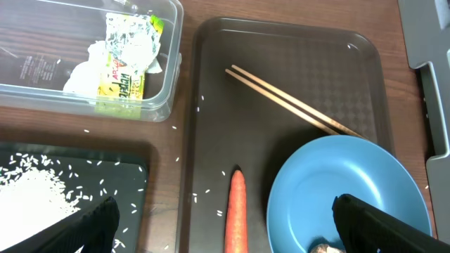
distance, fingertips to the plate at (339, 165):
26.9 centimetres
